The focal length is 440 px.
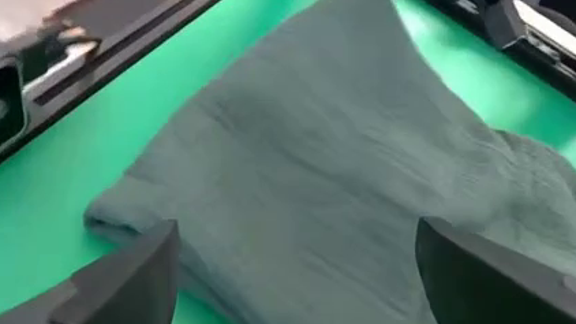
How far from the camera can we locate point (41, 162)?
0.647ft

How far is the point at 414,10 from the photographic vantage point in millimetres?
470

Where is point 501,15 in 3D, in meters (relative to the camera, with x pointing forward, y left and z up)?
(0.454, -0.209, 0.143)

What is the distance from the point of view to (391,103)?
25.9cm

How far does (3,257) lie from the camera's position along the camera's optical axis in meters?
0.167

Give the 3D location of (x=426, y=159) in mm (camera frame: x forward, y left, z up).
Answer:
(250, -75, 1)

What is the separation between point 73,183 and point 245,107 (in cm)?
9.2

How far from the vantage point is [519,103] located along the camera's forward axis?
44.3cm

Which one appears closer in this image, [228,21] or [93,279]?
[93,279]

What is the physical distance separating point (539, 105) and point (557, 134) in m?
0.037

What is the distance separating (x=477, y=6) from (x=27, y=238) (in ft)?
1.532

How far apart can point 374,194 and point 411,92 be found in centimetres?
7.4

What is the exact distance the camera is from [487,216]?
24.5 cm

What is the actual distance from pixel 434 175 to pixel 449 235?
0.517ft

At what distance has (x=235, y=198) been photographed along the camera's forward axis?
0.211 m

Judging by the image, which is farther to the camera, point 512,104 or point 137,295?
point 512,104

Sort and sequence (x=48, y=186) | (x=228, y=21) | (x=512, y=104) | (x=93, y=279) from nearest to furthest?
(x=93, y=279) → (x=48, y=186) → (x=228, y=21) → (x=512, y=104)

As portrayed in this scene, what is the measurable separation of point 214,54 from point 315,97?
0.092m

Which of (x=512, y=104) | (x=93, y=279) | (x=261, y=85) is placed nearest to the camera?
(x=93, y=279)

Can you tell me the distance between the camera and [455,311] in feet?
0.300

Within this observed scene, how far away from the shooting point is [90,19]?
4.518 feet

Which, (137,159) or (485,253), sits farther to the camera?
(137,159)

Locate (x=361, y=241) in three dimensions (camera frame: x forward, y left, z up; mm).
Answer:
(219, -35, -38)
